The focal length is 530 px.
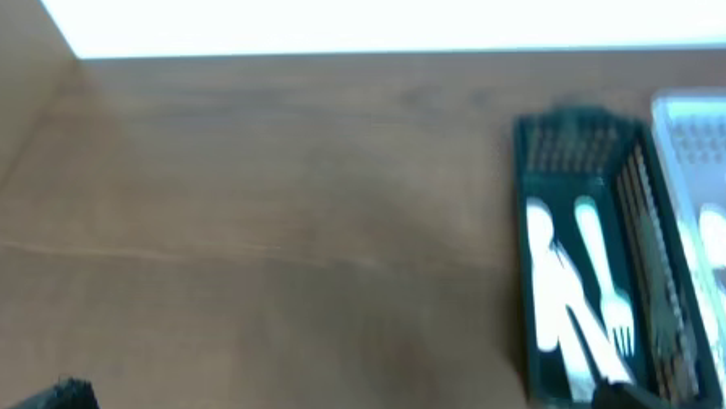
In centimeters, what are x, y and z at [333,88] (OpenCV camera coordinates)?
(-4.2, -15.6, 71.7)

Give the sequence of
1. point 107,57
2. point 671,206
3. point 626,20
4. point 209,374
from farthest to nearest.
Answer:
point 107,57 > point 626,20 > point 209,374 > point 671,206

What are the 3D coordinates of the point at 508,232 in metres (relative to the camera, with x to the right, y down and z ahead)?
(0.152, 0.030, 0.561)

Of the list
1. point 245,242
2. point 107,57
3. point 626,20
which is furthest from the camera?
point 107,57

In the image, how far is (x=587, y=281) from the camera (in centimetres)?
51.3

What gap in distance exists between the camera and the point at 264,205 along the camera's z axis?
0.61m

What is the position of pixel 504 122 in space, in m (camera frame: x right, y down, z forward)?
(0.172, -0.099, 0.655)

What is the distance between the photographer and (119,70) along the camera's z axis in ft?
2.56

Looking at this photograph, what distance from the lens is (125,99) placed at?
2.428ft

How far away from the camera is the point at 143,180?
646 millimetres

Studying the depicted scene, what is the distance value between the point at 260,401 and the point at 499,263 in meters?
0.27

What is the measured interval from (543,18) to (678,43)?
18.4cm

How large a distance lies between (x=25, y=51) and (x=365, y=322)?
1.919 feet

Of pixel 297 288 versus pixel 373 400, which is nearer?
pixel 373 400

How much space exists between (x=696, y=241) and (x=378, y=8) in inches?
18.31

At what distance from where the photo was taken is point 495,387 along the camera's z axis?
46.7 cm

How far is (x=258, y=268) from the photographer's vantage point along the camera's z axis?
557 millimetres

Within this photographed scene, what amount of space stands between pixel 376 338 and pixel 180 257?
0.24 meters

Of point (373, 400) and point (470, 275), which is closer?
point (373, 400)

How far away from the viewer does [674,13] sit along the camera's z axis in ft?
2.25

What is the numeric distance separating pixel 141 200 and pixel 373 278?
304mm

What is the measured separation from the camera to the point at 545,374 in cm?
45.9

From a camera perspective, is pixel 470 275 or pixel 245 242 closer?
pixel 470 275
